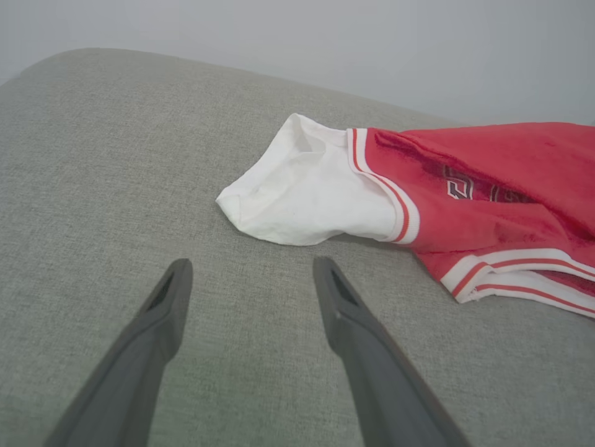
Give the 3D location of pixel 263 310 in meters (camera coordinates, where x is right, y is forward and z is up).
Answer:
(-0.020, 0.178, -0.052)

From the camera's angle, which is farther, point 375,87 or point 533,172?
point 375,87

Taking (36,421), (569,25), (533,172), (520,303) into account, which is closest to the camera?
(36,421)

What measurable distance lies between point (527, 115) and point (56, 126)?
30.82 inches

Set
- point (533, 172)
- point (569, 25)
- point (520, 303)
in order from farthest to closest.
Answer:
point (569, 25) > point (533, 172) > point (520, 303)

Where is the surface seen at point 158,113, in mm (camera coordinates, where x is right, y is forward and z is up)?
(-131, 276, 104)

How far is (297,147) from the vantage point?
0.246 m

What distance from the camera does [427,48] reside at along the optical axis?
56.3 cm

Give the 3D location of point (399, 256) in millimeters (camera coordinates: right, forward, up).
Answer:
(72, 225, -23)

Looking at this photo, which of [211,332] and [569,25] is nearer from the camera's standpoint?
[211,332]

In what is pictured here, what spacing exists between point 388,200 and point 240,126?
15.7 centimetres

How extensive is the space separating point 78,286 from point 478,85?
70.4 centimetres

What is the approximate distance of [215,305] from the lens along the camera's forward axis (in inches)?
6.80

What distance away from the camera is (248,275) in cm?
18.9

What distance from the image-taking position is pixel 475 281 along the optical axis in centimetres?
20.6

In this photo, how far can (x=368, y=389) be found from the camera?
0.066m

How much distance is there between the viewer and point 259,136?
281 millimetres

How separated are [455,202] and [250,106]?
21.1cm

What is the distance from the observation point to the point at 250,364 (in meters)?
0.159

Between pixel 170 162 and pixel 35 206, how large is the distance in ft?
0.326

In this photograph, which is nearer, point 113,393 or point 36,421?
point 113,393

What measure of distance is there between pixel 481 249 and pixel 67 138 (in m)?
0.332

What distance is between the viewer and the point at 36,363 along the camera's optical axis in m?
0.133
